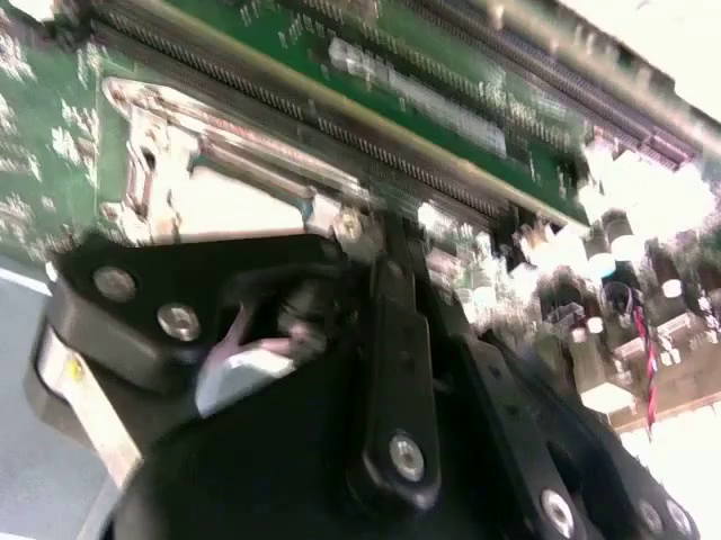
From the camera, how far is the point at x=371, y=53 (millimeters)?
The estimated depth of the point at x=371, y=53 from the camera is 106 mm.
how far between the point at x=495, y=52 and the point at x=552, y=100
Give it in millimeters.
The point at x=495, y=52 and the point at x=552, y=100 sit about 23 mm from each other.
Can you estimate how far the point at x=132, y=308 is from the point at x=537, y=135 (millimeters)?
Taking depth into account, the point at x=537, y=135 and the point at x=132, y=308 are 111 mm apart.
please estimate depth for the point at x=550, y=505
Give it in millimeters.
Seen from the camera, the point at x=550, y=505 lies at a depth of 64 mm.
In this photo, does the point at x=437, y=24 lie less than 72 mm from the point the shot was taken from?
no
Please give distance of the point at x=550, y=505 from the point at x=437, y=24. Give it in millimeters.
The point at x=437, y=24 lies at a distance from the point at x=550, y=505 of about 101 mm.
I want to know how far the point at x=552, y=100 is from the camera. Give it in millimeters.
The photo places the point at x=552, y=100 at a depth of 117 mm.
